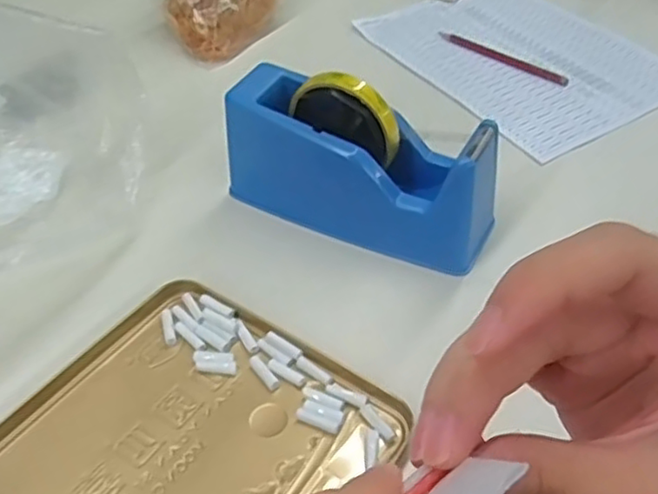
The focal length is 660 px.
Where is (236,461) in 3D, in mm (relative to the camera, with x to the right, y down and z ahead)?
(-53, 124, 379)

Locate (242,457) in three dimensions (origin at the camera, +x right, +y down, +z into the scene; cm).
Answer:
(-5.0, 12.3, 38.0)

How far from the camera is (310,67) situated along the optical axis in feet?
2.477

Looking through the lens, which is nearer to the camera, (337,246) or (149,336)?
(149,336)

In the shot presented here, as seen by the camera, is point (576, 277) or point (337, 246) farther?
point (337, 246)

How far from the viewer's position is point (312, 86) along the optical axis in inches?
18.62

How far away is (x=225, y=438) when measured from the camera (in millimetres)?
391

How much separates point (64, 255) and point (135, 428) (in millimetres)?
164

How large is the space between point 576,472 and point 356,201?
345 millimetres

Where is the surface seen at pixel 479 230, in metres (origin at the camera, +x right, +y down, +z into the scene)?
(0.108, -0.011, 0.471)

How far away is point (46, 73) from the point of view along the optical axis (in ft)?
1.816

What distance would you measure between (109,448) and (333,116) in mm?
268

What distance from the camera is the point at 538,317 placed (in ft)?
0.452

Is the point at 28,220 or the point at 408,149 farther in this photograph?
the point at 28,220

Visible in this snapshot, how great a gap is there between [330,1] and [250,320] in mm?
509

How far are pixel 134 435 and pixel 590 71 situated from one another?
544 millimetres

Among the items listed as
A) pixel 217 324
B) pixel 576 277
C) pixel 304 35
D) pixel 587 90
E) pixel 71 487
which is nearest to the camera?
pixel 576 277

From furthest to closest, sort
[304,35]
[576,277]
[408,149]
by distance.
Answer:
[304,35] → [408,149] → [576,277]

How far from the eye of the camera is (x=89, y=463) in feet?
1.250

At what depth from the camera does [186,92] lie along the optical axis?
0.690 meters

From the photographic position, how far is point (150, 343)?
44.0cm

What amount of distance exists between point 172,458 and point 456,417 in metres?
0.278

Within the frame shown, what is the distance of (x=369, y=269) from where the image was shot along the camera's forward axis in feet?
1.619
